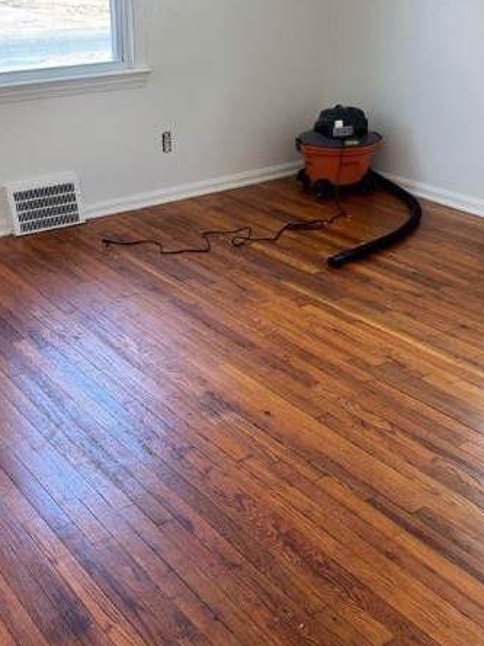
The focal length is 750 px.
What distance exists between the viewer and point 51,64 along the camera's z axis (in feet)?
13.2

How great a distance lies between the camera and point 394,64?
4.84m

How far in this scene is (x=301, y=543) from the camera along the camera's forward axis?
197 cm

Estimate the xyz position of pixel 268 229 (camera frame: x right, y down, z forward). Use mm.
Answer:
(140, -512, 4294)

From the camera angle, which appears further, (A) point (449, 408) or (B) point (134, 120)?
(B) point (134, 120)

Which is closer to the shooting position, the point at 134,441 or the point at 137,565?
the point at 137,565

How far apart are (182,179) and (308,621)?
11.4 feet

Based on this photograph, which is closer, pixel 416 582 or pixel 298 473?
pixel 416 582

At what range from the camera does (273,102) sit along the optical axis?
503 cm

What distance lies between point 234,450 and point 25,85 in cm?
246

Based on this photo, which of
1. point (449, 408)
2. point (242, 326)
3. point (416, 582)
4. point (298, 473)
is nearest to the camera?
point (416, 582)

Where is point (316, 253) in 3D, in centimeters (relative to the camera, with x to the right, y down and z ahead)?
(38, -35, 397)

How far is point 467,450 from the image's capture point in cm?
241

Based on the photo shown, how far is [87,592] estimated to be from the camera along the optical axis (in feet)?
5.82

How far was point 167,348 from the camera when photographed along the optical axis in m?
2.99

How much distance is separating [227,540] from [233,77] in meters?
3.47

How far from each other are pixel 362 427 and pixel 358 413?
0.27 feet

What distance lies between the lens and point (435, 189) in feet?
15.8

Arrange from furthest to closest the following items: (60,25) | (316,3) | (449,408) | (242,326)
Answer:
(316,3), (60,25), (242,326), (449,408)

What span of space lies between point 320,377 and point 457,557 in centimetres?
100

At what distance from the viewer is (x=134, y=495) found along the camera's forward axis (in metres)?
2.13

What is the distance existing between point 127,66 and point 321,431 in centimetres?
267

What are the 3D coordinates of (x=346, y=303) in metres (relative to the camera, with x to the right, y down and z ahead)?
(0.47, -0.08, 3.43)
